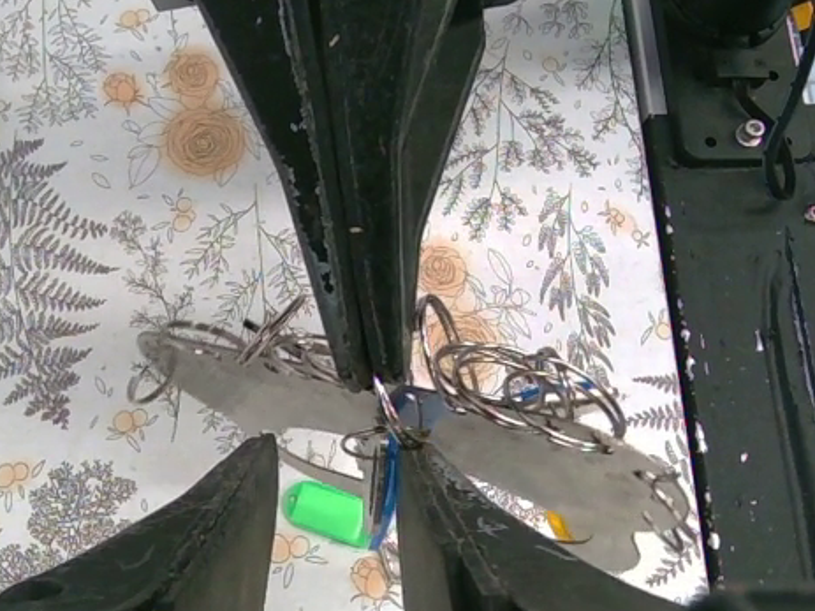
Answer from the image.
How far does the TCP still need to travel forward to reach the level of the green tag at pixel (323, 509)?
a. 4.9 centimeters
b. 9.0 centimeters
b
